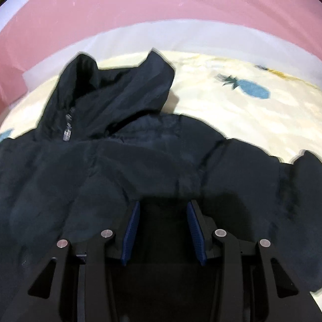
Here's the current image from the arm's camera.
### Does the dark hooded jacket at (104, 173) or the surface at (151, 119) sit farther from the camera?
The surface at (151, 119)

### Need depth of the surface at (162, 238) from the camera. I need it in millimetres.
112 mm

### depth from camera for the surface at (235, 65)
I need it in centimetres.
43.5 cm

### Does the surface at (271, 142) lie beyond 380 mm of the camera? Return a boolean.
False

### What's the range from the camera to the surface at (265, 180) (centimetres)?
13.7 cm

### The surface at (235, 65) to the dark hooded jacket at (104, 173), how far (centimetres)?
57.0 cm

